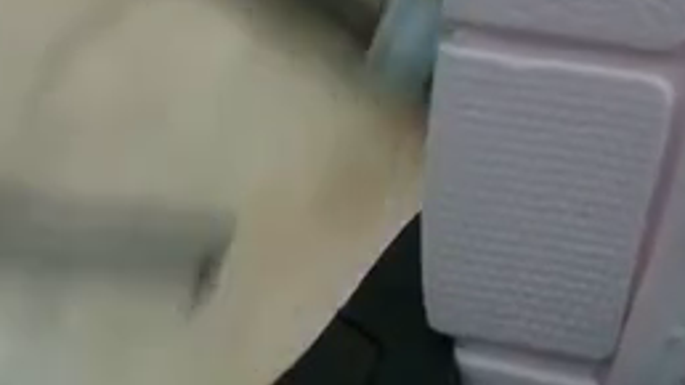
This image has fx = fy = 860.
Measured in 3D, the distance from point (338, 142) to point (73, 86) is 17.5 cm.
The camera's distance to point (285, 35) comes out to 62.3 cm.
Point (338, 142) has a depth from the camera of 60.8 cm.
The camera is separated from point (367, 216) by 59.6 cm.
